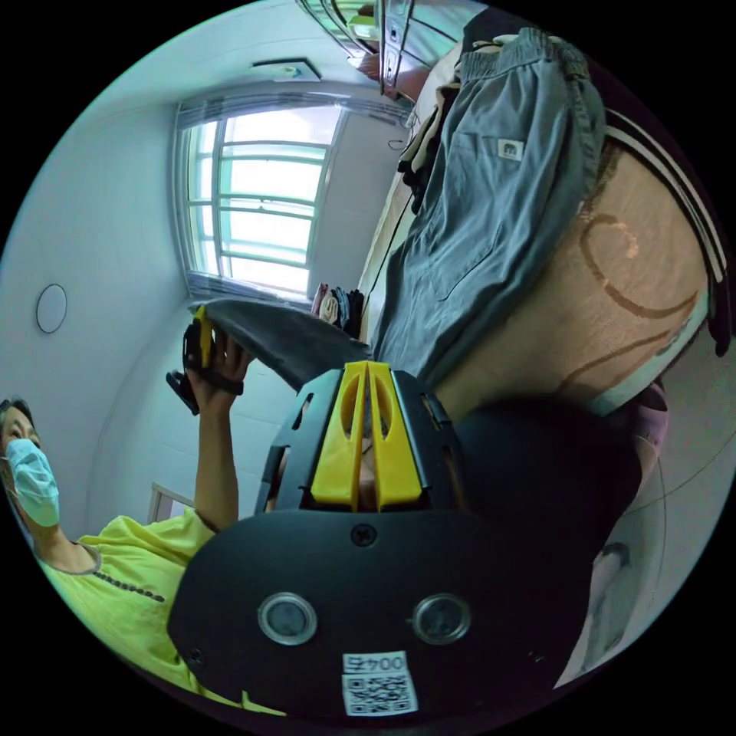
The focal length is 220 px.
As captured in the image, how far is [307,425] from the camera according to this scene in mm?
80

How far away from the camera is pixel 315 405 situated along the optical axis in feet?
0.291

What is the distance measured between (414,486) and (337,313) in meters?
1.244

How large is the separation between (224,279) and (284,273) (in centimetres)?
98.4

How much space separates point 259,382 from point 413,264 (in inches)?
96.79

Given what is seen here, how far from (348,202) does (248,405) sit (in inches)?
97.27

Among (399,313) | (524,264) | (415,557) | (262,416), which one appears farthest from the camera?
(262,416)

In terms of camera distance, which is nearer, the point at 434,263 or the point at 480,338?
the point at 480,338

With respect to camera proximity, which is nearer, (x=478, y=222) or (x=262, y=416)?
(x=478, y=222)

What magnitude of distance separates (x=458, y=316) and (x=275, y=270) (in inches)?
126.12

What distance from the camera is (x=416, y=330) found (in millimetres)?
340

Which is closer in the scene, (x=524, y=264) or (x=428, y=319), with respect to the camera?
(x=524, y=264)

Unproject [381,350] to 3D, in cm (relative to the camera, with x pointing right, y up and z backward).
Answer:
(2.5, 5.9, -53.0)

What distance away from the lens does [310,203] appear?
75.85 inches

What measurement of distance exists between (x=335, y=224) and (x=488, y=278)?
253.3 cm

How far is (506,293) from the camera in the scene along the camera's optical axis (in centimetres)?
14.4

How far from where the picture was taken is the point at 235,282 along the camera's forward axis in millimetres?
2646

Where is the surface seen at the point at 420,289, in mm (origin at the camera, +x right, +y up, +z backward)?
(84, 146, -347)

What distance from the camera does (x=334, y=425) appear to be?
81 millimetres

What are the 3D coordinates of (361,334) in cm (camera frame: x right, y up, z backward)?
(-5.0, 20.4, -108.7)

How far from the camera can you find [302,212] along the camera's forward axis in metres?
2.029

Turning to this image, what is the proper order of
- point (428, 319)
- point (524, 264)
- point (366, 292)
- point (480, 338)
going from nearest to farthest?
point (524, 264) → point (480, 338) → point (428, 319) → point (366, 292)

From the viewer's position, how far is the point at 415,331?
1.129ft
